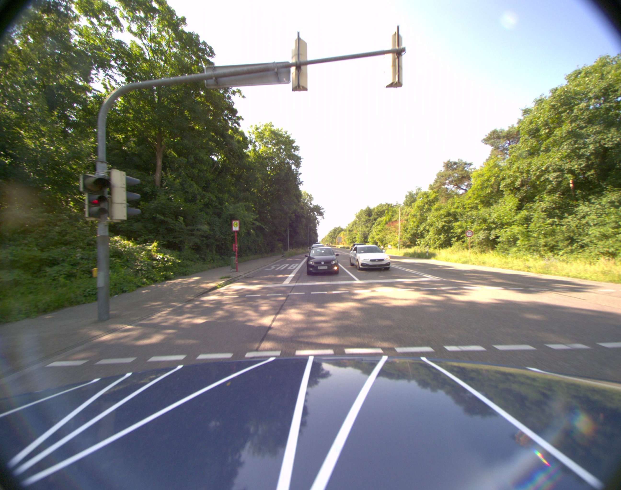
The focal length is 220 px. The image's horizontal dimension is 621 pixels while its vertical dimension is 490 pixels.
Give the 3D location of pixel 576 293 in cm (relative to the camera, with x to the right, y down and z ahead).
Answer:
(848, 149, 700)

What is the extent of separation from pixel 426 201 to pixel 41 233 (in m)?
41.8

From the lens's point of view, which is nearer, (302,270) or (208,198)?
(302,270)

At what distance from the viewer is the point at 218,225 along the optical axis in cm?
1768

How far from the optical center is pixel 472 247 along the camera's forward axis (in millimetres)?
26744

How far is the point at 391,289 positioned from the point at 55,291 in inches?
429

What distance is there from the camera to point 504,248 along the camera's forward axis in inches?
775

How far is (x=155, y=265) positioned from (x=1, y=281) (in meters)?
4.28

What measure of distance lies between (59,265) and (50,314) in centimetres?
299

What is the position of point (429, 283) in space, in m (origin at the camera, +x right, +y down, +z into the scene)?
(4.61, 1.42, 8.56)

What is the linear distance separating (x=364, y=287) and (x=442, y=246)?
95.2 feet

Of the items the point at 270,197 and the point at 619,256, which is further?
the point at 270,197

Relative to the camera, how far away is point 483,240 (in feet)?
74.8

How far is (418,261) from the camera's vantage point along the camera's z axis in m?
20.2

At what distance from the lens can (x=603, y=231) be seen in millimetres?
12948

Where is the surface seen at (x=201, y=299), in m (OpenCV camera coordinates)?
(-3.78, 1.79, 7.49)

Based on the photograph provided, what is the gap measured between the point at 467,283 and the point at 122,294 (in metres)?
13.0

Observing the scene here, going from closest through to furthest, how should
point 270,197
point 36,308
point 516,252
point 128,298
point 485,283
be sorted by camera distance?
point 36,308
point 128,298
point 485,283
point 516,252
point 270,197

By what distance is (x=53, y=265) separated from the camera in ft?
25.5

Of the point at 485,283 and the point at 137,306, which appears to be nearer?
the point at 137,306

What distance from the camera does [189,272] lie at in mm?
12325

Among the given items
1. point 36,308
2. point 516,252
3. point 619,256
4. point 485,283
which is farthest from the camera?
point 516,252

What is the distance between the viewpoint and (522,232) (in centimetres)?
1726
